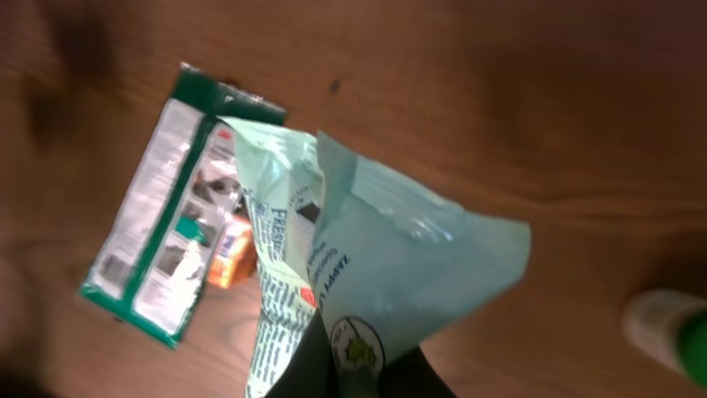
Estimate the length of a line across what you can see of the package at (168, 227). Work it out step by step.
Actual span ≈ 29.8 cm
Endpoints: (126, 319), (234, 89)
Apparent span = sqrt((234 - 126)^2 + (319 - 89)^2) = 254 px
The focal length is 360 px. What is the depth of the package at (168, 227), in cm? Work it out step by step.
Depth = focal length * actual span / apparent span = 360 * 29.8 / 254 = 42.2 cm
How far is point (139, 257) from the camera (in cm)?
41.6
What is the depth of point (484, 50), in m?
0.378
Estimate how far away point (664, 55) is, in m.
0.353
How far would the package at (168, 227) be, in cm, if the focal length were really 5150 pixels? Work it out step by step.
Depth = focal length * actual span / apparent span = 5150 * 29.8 / 254 = 604.2 cm
